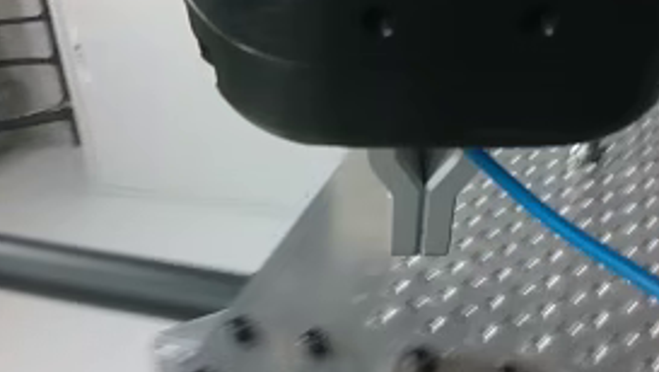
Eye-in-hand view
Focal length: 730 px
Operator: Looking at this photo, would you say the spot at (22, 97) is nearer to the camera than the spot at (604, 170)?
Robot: Nope.
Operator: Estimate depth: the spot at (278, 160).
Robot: 5 ft.
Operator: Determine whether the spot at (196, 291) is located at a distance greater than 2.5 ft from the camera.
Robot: Nope.
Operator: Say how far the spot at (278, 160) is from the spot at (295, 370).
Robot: 5 ft.
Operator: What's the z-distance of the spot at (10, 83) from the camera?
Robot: 7 ft.
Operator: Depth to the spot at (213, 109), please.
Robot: 5 ft.
